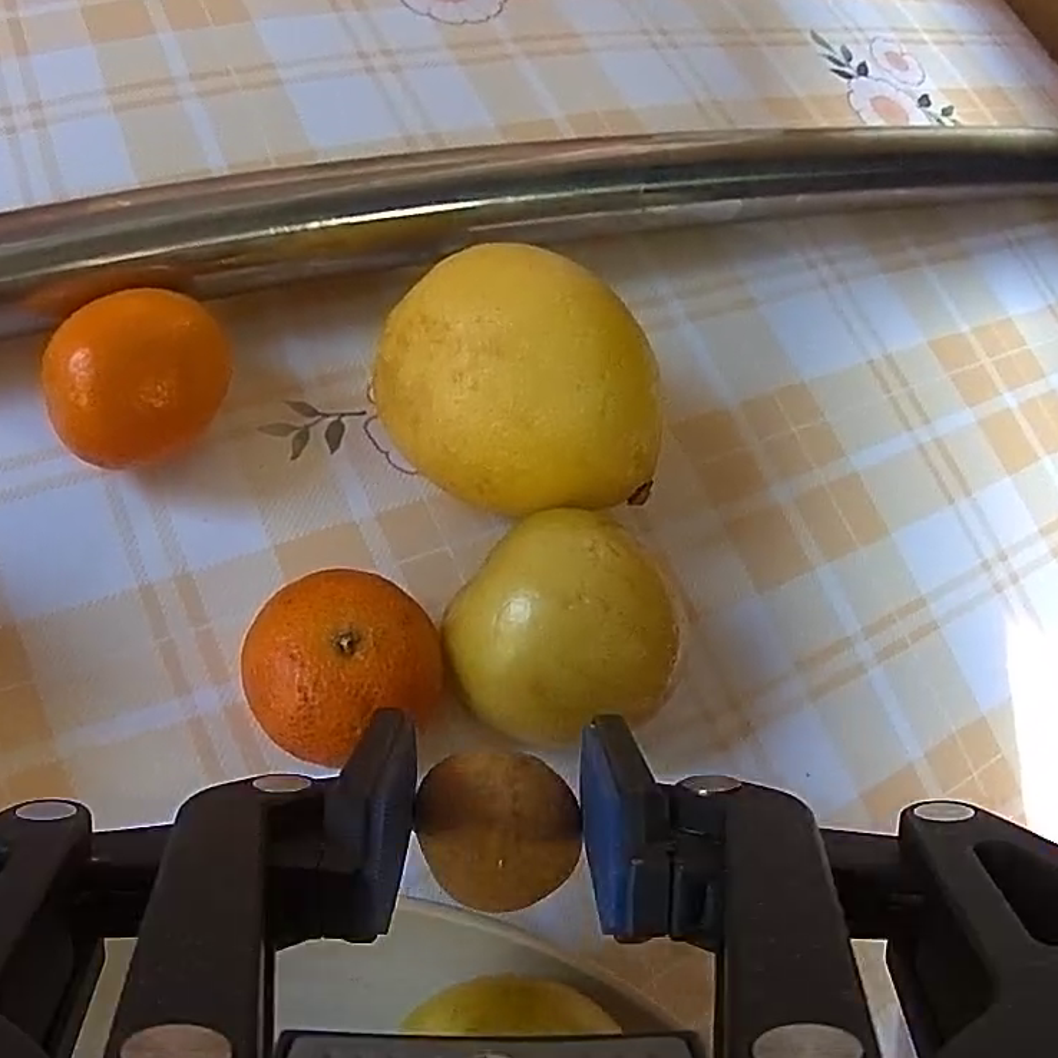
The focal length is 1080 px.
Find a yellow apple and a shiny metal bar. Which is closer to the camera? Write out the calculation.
Yellow apple: pixel (562, 625), depth ≈ 19.2 cm
Shiny metal bar: pixel (369, 231), depth ≈ 24.1 cm
Comparison: 19.2 < 24.1
Closer: yellow apple
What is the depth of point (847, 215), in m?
0.328
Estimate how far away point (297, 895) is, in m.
0.098
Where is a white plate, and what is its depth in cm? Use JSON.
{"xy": [354, 977], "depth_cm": 17.0}
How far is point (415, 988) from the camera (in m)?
0.170
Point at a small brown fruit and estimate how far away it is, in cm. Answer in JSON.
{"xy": [498, 840], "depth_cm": 14.0}
